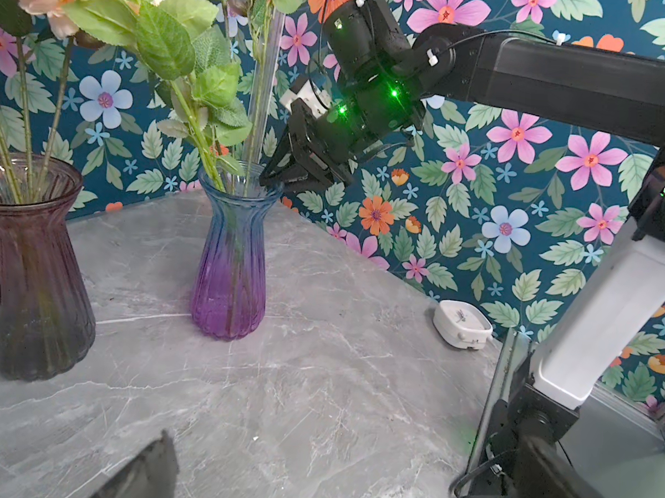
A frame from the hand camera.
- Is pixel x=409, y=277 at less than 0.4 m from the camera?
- no
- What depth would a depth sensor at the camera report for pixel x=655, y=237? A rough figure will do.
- 0.29 m
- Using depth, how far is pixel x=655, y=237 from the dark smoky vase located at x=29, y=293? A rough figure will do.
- 0.57 m
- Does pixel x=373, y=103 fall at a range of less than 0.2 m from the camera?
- no
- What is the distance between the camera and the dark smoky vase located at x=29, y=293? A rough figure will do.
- 0.39 m
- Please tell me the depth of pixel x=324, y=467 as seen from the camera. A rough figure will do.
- 0.44 m
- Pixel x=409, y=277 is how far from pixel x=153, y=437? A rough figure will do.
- 0.62 m
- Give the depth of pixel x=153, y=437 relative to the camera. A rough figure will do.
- 0.42 m
